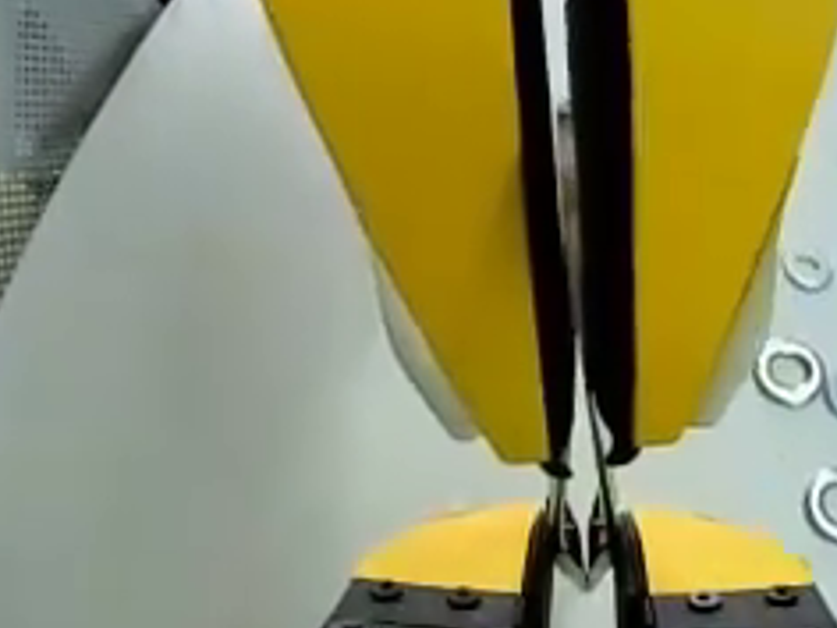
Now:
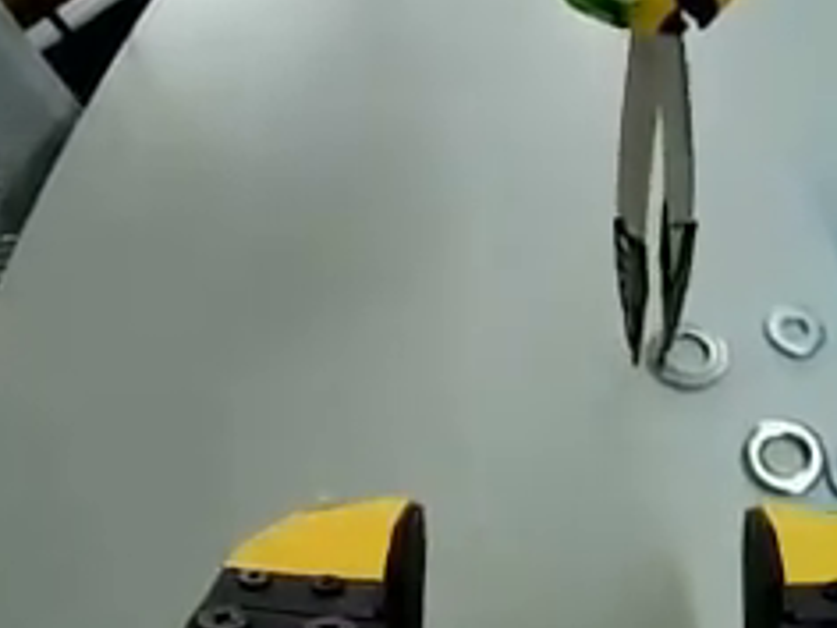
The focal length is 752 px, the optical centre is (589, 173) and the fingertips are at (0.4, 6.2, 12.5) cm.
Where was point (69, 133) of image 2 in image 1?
[140, 40]
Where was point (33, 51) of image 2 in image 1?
out of view
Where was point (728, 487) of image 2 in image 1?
[742, 392]
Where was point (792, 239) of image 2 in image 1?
[814, 192]
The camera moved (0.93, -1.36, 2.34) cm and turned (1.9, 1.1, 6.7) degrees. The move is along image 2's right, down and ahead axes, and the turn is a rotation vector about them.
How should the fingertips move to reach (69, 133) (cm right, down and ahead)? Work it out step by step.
In image 1: (140, 40)
Lens distortion: too large to triangulate
Depth ≈ 24.0 cm
Right of the camera ≈ -20.1 cm
Down from the camera ≈ -1.6 cm
From the fingertips = (right, down, depth) - fingertips = (-20.1, -1.6, 24.0) - (0.4, 6.2, 12.5) = (-20.5, -7.8, 11.5) cm
Would closing now pinch that exact spot? no
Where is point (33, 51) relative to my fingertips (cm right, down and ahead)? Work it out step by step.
In image 1: out of view, so can't triangulate
Depth ≈ 22.9 cm
Right of the camera ≈ -21.4 cm
Down from the camera ≈ -4.7 cm
From the fingertips = (right, down, depth) - fingertips = (-21.4, -4.7, 22.9) - (0.4, 6.2, 12.5) = (-21.8, -10.9, 10.4) cm
Would closing now pinch that exact spot? no
